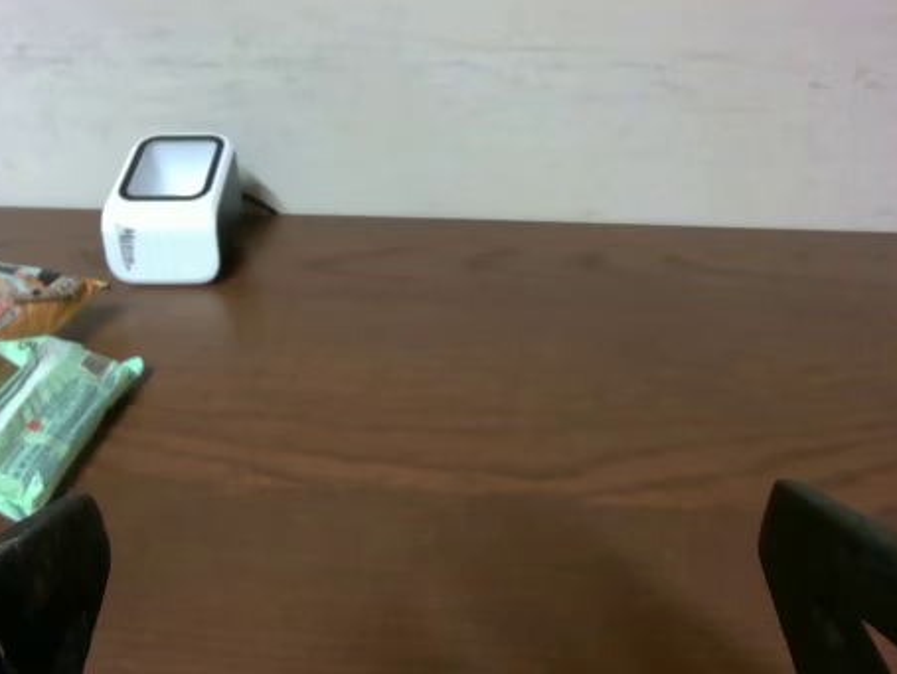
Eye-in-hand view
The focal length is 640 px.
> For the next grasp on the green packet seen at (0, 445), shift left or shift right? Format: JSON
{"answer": "left"}
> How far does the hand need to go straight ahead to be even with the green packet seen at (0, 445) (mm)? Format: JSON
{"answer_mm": 174}
